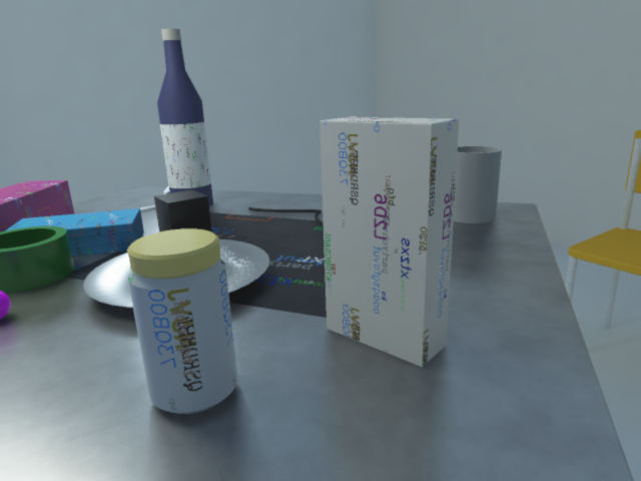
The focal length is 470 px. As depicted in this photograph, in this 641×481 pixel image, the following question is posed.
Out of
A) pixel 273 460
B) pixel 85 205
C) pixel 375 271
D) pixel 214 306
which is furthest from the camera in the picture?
pixel 85 205

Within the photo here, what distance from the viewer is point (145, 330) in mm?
290

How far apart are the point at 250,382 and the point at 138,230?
403 mm

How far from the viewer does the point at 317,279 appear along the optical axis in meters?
0.519

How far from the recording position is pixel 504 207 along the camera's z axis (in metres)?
0.775

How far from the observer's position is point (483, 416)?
29.9 centimetres

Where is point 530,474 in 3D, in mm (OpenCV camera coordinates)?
(115, 128, 254)

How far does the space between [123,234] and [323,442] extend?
45.3 centimetres

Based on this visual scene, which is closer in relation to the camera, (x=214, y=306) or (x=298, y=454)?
(x=298, y=454)

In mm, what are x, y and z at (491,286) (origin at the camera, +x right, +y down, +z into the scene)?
(179, 48, 486)

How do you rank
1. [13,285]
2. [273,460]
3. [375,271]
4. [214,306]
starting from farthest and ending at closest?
[13,285], [375,271], [214,306], [273,460]

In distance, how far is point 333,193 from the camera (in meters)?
0.366

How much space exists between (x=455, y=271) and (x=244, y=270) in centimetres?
23.8

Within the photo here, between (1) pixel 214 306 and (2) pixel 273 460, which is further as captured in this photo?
(1) pixel 214 306

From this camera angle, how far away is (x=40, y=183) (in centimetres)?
78.2

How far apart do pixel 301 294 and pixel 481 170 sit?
35.2 centimetres

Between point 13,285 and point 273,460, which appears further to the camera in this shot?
point 13,285

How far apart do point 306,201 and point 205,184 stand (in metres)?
0.186

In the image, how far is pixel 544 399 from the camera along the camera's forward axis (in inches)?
12.33

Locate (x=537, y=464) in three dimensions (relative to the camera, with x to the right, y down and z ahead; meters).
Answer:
(0.122, 0.126, 0.261)

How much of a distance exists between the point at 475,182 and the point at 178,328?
1.713 feet

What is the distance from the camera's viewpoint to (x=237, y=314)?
447mm

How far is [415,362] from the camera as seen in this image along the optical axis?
0.355 m
